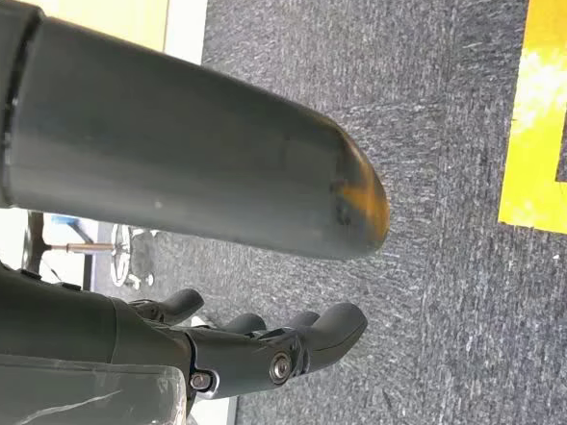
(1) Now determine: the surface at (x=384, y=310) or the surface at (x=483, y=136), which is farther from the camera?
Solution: the surface at (x=384, y=310)
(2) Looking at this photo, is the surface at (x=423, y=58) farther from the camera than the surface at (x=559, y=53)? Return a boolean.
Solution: true
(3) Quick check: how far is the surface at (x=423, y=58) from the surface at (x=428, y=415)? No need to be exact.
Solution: about 0.54m
